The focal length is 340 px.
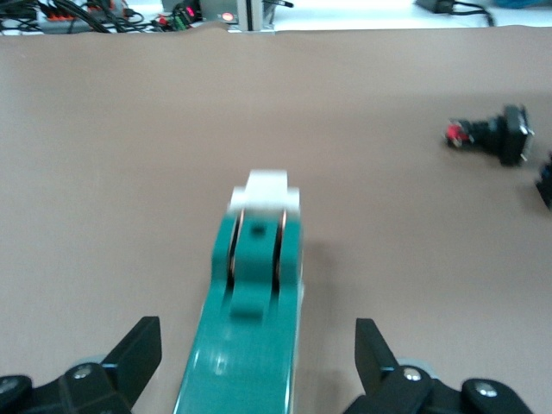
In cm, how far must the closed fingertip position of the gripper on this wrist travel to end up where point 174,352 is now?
4.5

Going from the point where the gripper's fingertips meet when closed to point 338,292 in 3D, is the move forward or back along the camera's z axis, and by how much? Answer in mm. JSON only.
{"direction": "forward", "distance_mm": 31}

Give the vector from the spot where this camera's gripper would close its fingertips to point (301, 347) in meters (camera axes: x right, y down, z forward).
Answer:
(0.022, 0.008, 0.007)

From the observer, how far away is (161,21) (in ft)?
2.110

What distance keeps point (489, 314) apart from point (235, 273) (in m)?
0.142

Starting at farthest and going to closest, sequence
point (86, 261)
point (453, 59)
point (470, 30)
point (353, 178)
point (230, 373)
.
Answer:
point (470, 30)
point (453, 59)
point (353, 178)
point (86, 261)
point (230, 373)

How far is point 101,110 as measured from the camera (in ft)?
1.245

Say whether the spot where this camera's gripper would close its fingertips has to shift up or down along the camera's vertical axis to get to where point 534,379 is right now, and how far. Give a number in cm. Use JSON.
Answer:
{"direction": "down", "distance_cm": 1.8}

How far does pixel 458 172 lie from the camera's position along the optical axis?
0.279 metres

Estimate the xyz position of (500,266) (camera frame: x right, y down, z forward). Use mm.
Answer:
(138, 35, 207)

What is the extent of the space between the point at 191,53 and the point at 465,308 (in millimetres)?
506

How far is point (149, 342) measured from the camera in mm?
139

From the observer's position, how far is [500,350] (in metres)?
0.168

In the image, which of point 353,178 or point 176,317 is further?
point 353,178

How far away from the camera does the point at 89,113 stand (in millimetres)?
375

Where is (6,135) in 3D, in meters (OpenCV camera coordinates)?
(-0.281, -0.077, 0.342)

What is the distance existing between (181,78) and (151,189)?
239 millimetres

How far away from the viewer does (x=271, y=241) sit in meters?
0.162

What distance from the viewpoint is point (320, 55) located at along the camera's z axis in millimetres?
497

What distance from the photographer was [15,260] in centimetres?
22.0

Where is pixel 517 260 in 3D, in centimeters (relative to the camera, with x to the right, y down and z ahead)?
(15.2, 3.2, 21.0)

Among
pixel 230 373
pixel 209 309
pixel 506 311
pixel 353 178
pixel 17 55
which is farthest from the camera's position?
pixel 17 55

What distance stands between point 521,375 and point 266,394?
12.6cm

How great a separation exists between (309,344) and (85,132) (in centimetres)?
31.3

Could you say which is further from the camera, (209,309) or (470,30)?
(470,30)

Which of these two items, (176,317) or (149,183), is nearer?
(176,317)

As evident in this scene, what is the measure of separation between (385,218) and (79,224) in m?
0.223
